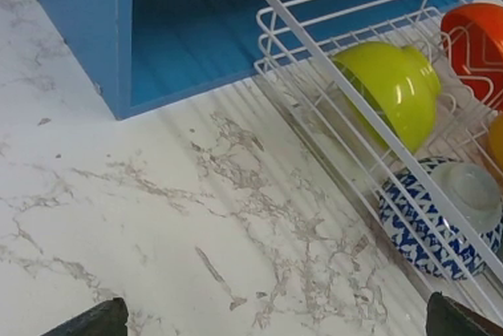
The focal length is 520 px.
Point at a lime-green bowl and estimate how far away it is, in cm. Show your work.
Location: (396, 77)
Endpoints: (364, 42), (433, 123)
Apparent span = √((433 - 364)² + (123 - 42)²) = 106 px
Physical span ≈ 8.8 cm
Depth = focal length × physical span / apparent span = 520 × 8.8 / 106 = 43.2 cm
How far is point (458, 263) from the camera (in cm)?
40.2
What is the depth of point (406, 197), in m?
0.405
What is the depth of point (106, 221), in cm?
41.6
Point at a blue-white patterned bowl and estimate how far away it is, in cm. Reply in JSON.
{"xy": [487, 217], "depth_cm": 42.2}
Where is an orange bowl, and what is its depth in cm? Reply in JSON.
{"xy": [490, 37], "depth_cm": 46.2}
